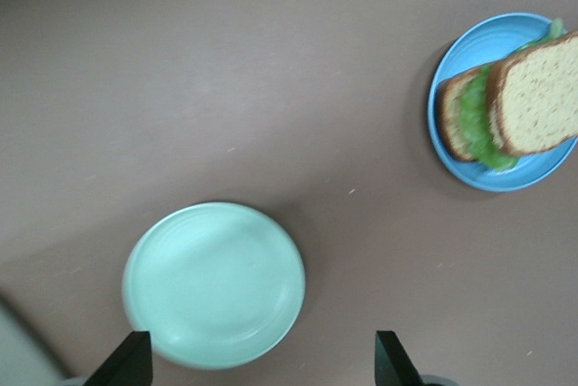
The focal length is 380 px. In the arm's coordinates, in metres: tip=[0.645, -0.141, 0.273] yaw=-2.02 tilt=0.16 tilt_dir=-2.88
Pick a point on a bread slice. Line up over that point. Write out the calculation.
Bread slice: pixel (541, 102)
Going straight down, the gripper lands at: (253, 198)
Error right in the image ≈ 0.300 m
Error up in the image ≈ 0.101 m
Image right, in the arm's axes = (cos(yaw), sin(yaw)) = (cos(-2.02), sin(-2.02)) = (-0.434, -0.901)
Image up, in the arm's axes = (-sin(yaw), cos(yaw)) = (0.901, -0.434)
Move = error right × image right + error up × image up = 0.300 × (-0.434, -0.901) + 0.101 × (0.901, -0.434) = (-0.039, -0.314) m
Goal = tip + move = (0.645, -0.141) + (-0.039, -0.314) = (0.606, -0.455) m
Length of the move = √((-0.039)² + (-0.314)²) = 0.316 m
Lined up to begin with (within 0.02 m)? 0.316 ≥ 0.02, so no
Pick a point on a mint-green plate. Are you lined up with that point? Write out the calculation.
Mint-green plate: pixel (214, 279)
Going straight down, the gripper lands at: (253, 198)
Error right in the image ≈ -0.050 m
Error up in the image ≈ -0.093 m
Image right, in the arm's axes = (cos(yaw), sin(yaw)) = (cos(-2.02), sin(-2.02)) = (-0.434, -0.901)
Image up, in the arm's axes = (-sin(yaw), cos(yaw)) = (0.901, -0.434)
Move = error right × image right + error up × image up = -0.050 × (-0.434, -0.901) + (-0.093) × (0.901, -0.434) = (-0.062, 0.085) m
Goal = tip + move = (0.645, -0.141) + (-0.062, 0.085) = (0.583, -0.056) m
Length of the move = √((-0.062)² + 0.085²) = 0.105 m
Lined up (within 0.02 m)? 0.105 ≥ 0.02, so no
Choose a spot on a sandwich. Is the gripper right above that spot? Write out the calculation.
Sandwich: pixel (511, 108)
Going straight down, the gripper lands at: (253, 198)
Error right in the image ≈ 0.258 m
Error up in the image ≈ 0.096 m
Image right, in the arm's axes = (cos(yaw), sin(yaw)) = (cos(-2.02), sin(-2.02)) = (-0.434, -0.901)
Image up, in the arm's axes = (-sin(yaw), cos(yaw)) = (0.901, -0.434)
Move = error right × image right + error up × image up = 0.258 × (-0.434, -0.901) + 0.096 × (0.901, -0.434) = (-0.025, -0.274) m
Goal = tip + move = (0.645, -0.141) + (-0.025, -0.274) = (0.620, -0.415) m
Length of the move = √((-0.025)² + (-0.274)²) = 0.275 m
Lined up (within 0.02 m)? 0.275 ≥ 0.02, so no
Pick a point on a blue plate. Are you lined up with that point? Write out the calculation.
Blue plate: pixel (497, 36)
Going straight down, the gripper lands at: (253, 198)
Error right in the image ≈ 0.288 m
Error up in the image ≈ 0.178 m
Image right, in the arm's axes = (cos(yaw), sin(yaw)) = (cos(-2.02), sin(-2.02)) = (-0.434, -0.901)
Image up, in the arm's axes = (-sin(yaw), cos(yaw)) = (0.901, -0.434)
Move = error right × image right + error up × image up = 0.288 × (-0.434, -0.901) + 0.178 × (0.901, -0.434) = (0.035, -0.337) m
Goal = tip + move = (0.645, -0.141) + (0.035, -0.337) = (0.680, -0.478) m
Length of the move = √(0.035² + (-0.337)²) = 0.339 m
Lined up (within 0.02 m)? 0.339 ≥ 0.02, so no
